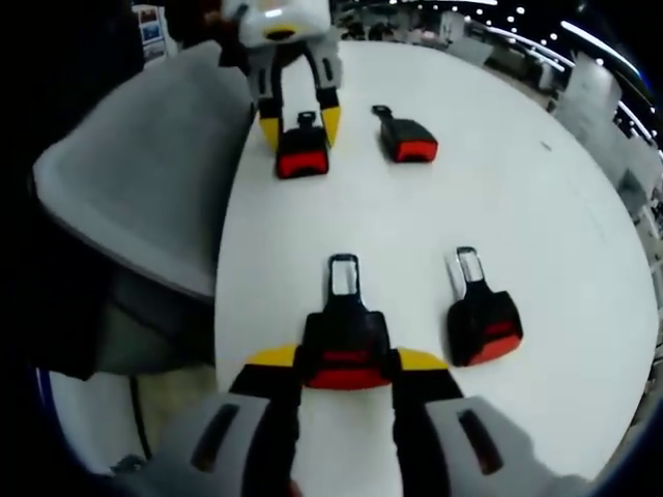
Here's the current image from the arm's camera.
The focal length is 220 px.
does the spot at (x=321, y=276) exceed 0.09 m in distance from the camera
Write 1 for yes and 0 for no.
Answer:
1
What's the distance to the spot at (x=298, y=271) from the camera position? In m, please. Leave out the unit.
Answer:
0.159
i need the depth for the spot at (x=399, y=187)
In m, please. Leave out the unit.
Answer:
0.199
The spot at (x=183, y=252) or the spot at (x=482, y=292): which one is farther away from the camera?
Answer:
spot at (x=183, y=252)
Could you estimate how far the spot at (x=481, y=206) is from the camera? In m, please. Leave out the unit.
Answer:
0.188
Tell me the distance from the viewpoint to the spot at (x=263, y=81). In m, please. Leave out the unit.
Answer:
0.159
